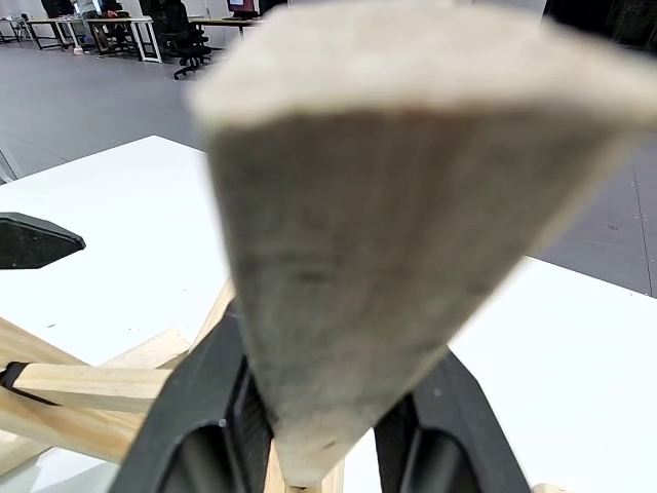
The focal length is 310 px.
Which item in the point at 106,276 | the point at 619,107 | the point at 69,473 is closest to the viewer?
the point at 619,107

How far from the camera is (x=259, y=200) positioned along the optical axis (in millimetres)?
36

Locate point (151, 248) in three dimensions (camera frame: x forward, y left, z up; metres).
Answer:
(0.414, 0.234, 0.022)

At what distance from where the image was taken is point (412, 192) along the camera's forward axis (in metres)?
0.034

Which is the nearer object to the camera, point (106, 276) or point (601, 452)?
point (601, 452)

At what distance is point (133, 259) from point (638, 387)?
54.0 centimetres

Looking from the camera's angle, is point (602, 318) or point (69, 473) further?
point (602, 318)

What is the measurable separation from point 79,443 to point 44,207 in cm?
49.4

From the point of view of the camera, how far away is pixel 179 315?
324mm

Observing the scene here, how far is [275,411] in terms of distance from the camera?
6.6 centimetres

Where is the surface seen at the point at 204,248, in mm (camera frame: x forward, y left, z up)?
(413, 163, 22)

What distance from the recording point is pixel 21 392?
0.492 feet

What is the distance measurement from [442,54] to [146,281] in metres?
0.402

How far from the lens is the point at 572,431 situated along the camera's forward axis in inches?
9.28

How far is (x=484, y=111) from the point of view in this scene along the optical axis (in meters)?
0.030

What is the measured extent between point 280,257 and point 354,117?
1.9cm

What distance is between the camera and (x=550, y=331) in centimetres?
30.5

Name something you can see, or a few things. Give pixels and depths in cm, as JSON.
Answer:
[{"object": "leg", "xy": [381, 235], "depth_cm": 3.8}]
